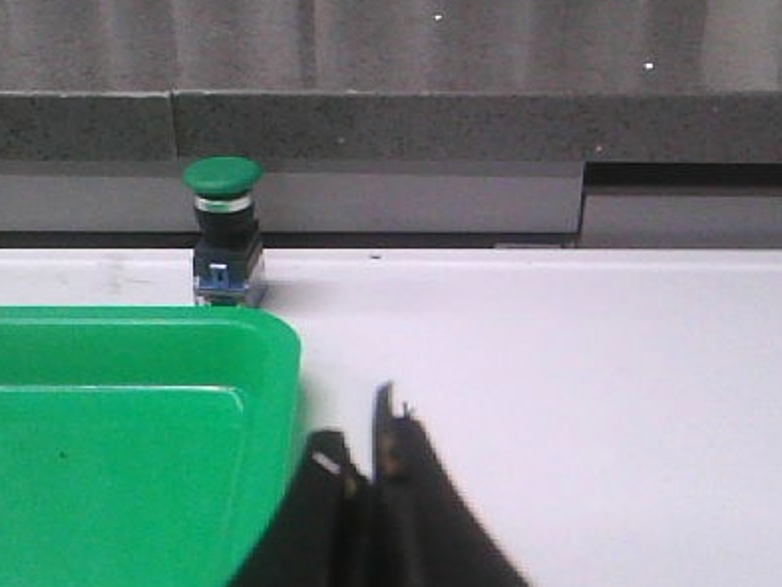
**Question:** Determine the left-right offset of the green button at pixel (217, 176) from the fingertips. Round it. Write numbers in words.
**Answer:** Left by seven centimetres

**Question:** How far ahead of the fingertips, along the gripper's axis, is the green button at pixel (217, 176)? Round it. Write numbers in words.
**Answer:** Thirty-six centimetres

